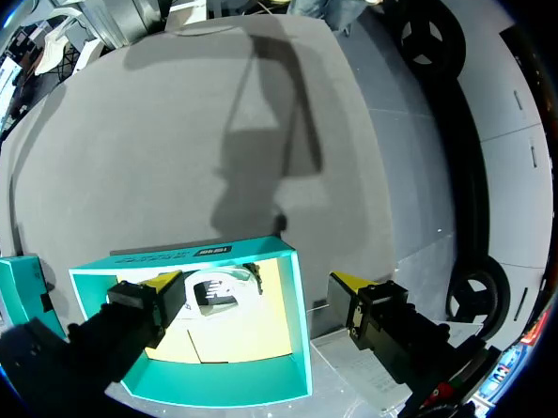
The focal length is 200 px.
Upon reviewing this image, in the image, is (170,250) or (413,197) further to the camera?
(413,197)

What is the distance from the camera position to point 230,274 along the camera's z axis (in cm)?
27.4

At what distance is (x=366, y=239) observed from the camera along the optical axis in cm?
40.9

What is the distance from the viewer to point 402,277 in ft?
4.404

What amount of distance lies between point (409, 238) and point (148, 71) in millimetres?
1810

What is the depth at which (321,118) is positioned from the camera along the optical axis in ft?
1.297

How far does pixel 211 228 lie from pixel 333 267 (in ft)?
0.846

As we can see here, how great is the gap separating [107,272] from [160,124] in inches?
12.11

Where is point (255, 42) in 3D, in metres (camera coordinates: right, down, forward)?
(-0.052, -0.421, 0.371)

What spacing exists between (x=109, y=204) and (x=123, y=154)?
0.114m

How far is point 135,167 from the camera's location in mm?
327

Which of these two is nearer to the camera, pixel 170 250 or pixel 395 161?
pixel 170 250

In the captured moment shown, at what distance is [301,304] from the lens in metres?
0.237

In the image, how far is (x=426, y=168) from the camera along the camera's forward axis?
1.397 meters

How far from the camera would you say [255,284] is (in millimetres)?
280

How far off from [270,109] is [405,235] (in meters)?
1.466

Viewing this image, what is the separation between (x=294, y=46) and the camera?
0.389m

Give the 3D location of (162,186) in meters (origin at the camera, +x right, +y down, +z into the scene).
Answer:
(-0.225, -0.043, 0.338)

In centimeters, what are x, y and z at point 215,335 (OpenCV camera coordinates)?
(-12.8, 26.9, 34.2)

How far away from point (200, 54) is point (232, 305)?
55.0cm

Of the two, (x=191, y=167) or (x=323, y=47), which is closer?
(x=191, y=167)
